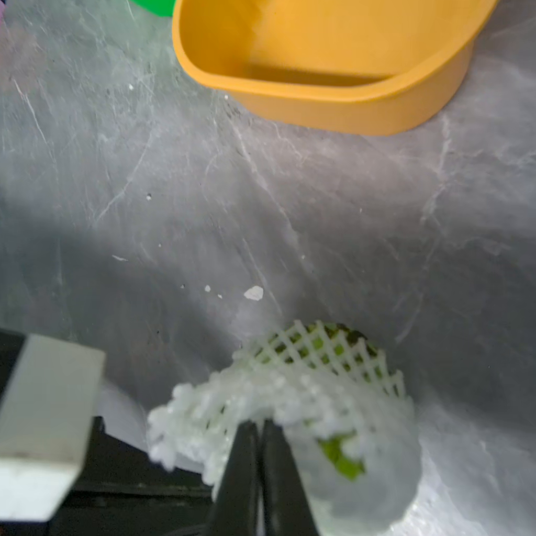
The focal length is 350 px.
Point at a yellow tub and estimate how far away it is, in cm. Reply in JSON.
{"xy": [326, 25], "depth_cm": 23.0}
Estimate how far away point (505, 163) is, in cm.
17.3
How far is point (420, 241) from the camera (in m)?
0.184
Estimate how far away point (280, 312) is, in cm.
21.3
